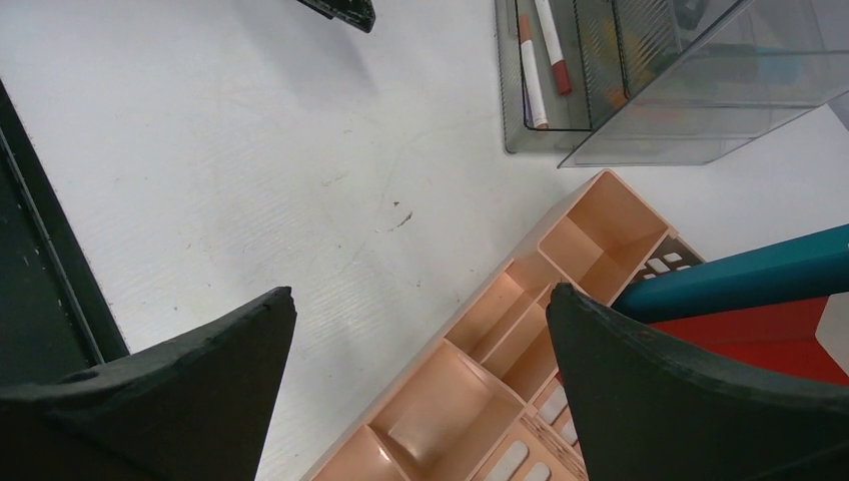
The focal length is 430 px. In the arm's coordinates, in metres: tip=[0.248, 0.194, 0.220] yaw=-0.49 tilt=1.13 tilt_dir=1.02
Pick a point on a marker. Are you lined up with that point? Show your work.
Marker: at (550, 20)
Where the gripper would land if lowered vertically: (390, 327)
Gap right in the picture ≈ 0.154 m
Gap up in the picture ≈ 0.303 m
Picture right, in the arm's axes = (cos(yaw), sin(yaw)) = (cos(-0.49), sin(-0.49)) = (0.882, -0.471)
Picture up, in the arm's axes = (-sin(yaw), cos(yaw)) = (0.471, 0.882)
Move = gap right · picture right + gap up · picture up = 0.154 · (0.882, -0.471) + 0.303 · (0.471, 0.882) = (0.279, 0.195) m
New position = tip + move = (0.248, 0.194) + (0.279, 0.195) = (0.527, 0.389) m
Distance to move = √(0.279² + 0.195²) = 0.340 m
Lined up (within 0.02 m)? 0.340 ≥ 0.02, so no
